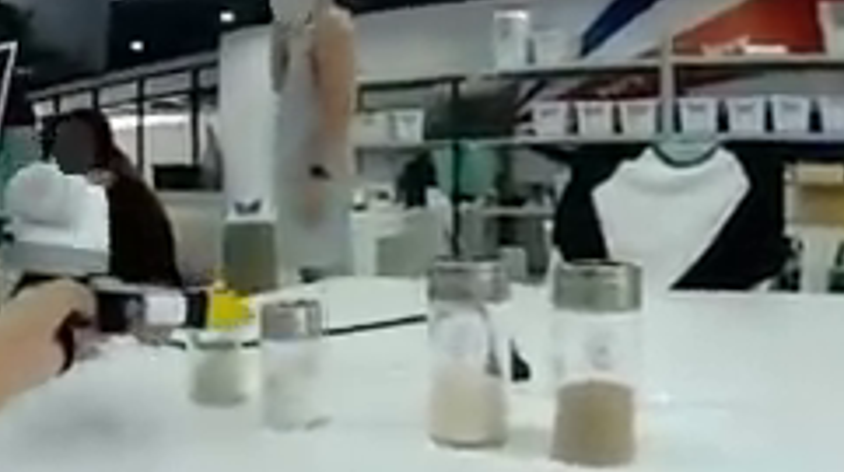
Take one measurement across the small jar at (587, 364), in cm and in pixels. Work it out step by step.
Actual size ≈ 5.2 cm
Endpoints: (556, 364), (640, 365)
Size in the image = √((640 − 556)² + (365 − 364)²) = 84 px
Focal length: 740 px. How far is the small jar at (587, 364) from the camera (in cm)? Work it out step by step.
Depth = focal length × actual size ÷ size in the image = 740 × 5.2 ÷ 84 = 45.8 cm
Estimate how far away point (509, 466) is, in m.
0.45
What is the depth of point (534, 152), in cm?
573.9
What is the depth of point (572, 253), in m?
1.40
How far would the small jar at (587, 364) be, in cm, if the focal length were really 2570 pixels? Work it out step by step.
Depth = focal length × actual size ÷ size in the image = 2570 × 5.2 ÷ 84 = 159.1 cm
